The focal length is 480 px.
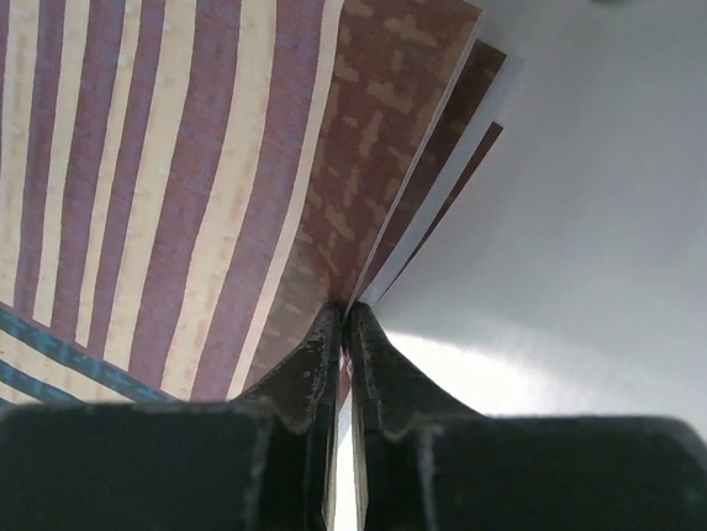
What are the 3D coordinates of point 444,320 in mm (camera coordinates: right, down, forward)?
(27, 16, 143)

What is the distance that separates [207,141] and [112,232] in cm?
4.9

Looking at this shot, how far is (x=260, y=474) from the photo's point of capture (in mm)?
35

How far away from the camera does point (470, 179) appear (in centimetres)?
12.6

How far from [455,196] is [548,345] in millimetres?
51

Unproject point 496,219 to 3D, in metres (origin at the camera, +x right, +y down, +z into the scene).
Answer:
(0.038, -0.012, 0.129)

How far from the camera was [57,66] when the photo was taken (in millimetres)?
142

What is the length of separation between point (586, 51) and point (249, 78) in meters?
0.086

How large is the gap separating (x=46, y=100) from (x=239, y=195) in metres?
0.068

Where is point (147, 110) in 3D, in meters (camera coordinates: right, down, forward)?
(-0.061, -0.046, 0.141)

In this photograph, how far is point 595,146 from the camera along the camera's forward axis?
4.59 inches

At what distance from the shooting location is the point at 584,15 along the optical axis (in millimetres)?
108

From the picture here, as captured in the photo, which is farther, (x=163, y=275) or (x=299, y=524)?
(x=163, y=275)

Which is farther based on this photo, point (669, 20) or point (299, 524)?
point (669, 20)

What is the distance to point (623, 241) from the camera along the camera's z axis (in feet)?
0.403

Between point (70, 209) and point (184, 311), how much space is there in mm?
51

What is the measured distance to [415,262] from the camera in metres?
0.137

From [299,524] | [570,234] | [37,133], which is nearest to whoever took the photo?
[299,524]

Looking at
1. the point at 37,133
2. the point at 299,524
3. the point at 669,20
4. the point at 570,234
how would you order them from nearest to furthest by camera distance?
the point at 299,524, the point at 669,20, the point at 570,234, the point at 37,133

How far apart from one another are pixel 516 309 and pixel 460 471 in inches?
4.37

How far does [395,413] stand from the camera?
0.071m

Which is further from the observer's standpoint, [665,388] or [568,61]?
[665,388]

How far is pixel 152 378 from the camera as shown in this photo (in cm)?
17.7
